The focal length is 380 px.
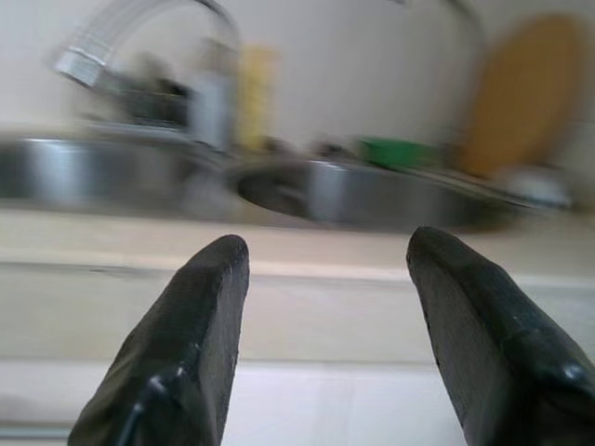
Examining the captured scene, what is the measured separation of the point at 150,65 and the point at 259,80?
0.642ft

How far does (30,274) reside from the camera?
9.35 inches

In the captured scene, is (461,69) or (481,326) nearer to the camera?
(481,326)

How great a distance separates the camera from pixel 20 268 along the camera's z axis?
236mm

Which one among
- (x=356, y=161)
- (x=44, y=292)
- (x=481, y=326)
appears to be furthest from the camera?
(x=356, y=161)

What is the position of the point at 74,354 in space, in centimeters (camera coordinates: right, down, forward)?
(-15.3, 9.3, 25.9)

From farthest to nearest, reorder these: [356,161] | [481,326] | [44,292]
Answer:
[356,161] > [44,292] > [481,326]

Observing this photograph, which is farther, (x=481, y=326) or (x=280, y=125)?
(x=280, y=125)

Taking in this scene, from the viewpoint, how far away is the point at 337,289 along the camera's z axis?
258 mm

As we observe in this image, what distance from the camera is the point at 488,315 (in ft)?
0.20

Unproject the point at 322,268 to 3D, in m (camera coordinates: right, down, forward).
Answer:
(0.017, 0.033, 0.252)

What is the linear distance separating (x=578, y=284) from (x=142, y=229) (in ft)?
1.03

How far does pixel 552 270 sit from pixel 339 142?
1.877 ft

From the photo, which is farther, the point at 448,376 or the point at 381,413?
the point at 381,413

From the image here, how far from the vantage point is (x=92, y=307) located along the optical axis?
248 mm

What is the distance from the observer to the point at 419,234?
98 mm

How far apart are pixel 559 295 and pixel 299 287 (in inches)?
7.24

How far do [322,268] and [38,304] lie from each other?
0.19 metres

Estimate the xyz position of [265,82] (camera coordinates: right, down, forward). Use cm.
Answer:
(-6.2, -26.8, 74.0)

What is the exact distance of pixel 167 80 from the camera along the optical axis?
0.68 m

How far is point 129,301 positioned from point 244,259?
0.19 metres

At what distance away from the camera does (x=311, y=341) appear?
0.889 feet

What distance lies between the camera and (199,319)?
6.1 cm
